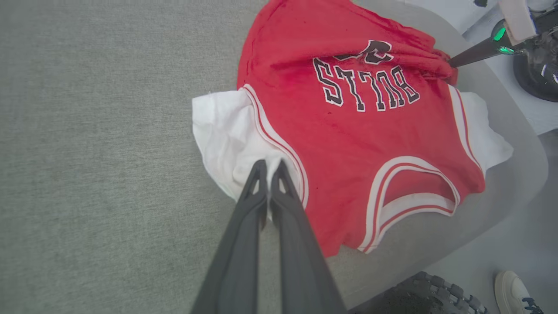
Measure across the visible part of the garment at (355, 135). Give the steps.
Real span ≈ 31.6 cm
Opposite edges: (242, 50), (454, 210)
Span in the image = √((454 − 242)² + (210 − 50)²) = 266 px
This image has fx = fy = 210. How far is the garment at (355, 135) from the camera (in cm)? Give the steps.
Depth = focal length × real span / span in the image = 210 × 31.6 / 266 = 24.9 cm
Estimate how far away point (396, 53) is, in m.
0.295
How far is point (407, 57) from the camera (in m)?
0.298
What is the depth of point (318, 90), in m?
0.240
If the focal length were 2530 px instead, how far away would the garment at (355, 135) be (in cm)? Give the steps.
Depth = focal length × real span / span in the image = 2530 × 31.6 / 266 = 300.6 cm
